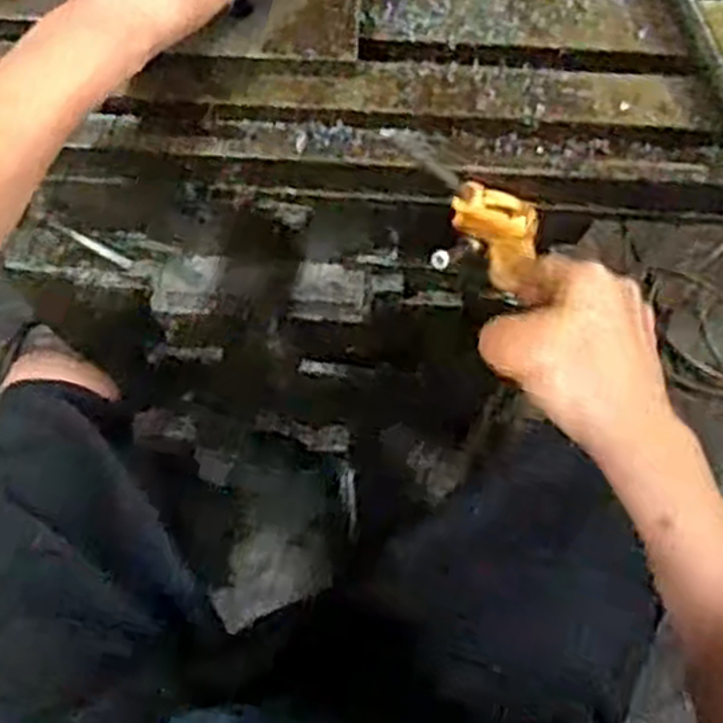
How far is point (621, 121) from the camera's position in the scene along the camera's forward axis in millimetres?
516

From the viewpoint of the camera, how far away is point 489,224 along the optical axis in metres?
0.528

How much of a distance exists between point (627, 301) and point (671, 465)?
3.19 inches

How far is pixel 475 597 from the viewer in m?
0.632

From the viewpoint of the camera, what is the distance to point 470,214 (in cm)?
52.1

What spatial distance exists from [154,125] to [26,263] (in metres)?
0.253

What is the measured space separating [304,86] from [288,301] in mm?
185

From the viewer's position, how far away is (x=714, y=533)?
1.488 ft

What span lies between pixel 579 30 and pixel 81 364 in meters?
0.420

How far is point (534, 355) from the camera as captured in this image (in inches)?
18.91

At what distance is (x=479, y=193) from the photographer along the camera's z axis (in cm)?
51.2

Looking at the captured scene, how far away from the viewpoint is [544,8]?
53.0 centimetres

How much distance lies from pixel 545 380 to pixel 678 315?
1.012 m

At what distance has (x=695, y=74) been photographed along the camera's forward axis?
51.6 centimetres

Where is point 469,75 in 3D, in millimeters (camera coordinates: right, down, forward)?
(58, -155, 515)

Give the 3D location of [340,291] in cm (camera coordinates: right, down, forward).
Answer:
(-1.5, -5.0, 66.8)

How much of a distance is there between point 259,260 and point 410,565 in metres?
0.222

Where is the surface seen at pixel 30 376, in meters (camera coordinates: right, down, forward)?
(-0.238, 0.009, 0.709)
